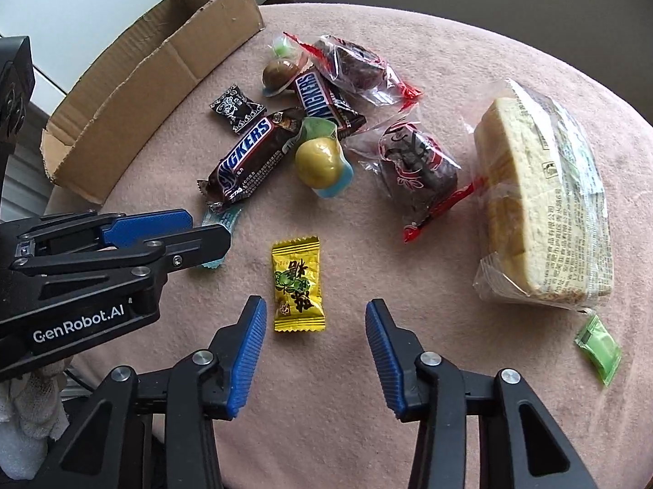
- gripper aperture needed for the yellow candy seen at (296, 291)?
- 2.4 cm
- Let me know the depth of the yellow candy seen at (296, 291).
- 13.4 cm
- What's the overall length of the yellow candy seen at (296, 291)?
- 4.7 cm
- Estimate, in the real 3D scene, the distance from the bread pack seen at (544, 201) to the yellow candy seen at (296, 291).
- 12.3 cm
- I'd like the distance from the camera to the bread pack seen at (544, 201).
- 8.9 cm
